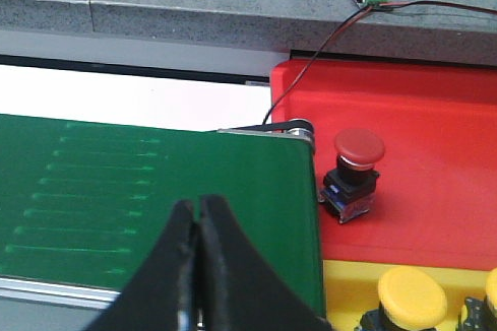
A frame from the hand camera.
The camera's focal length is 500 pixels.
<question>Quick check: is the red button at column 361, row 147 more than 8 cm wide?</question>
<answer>No</answer>
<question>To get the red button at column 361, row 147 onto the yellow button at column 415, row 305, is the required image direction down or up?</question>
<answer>Down</answer>
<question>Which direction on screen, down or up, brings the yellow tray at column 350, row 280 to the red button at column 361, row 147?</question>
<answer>Up</answer>
